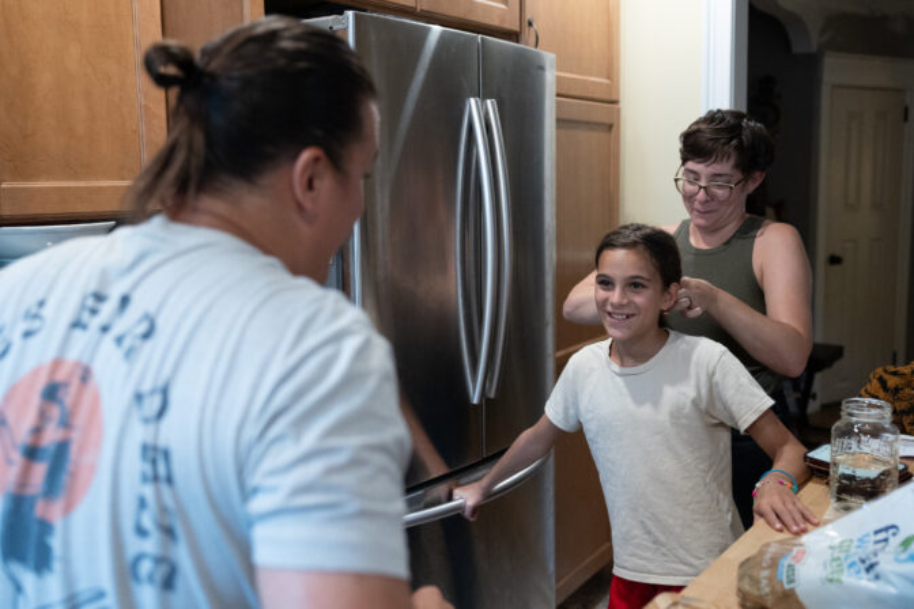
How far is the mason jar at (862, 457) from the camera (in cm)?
133.1
